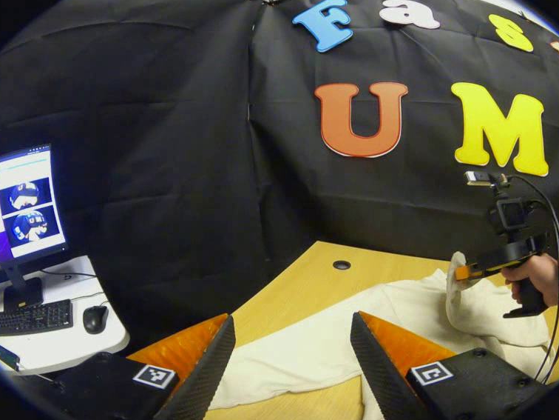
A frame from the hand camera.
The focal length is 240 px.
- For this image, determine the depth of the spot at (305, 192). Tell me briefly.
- In camera coordinates, the spot at (305, 192) has a depth of 837 millimetres.
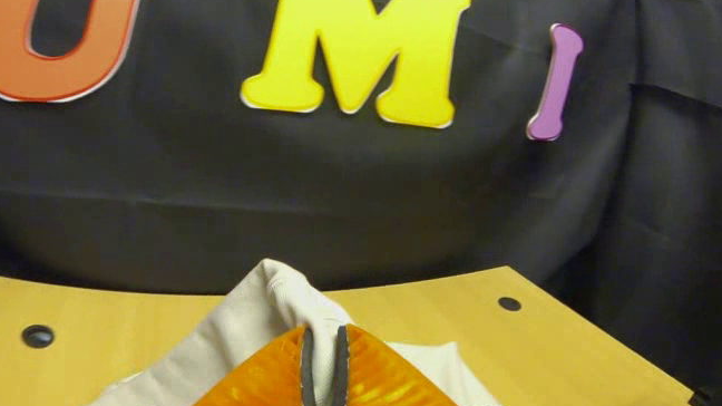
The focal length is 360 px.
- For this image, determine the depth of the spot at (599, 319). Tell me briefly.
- In camera coordinates, the spot at (599, 319) has a depth of 835 millimetres.
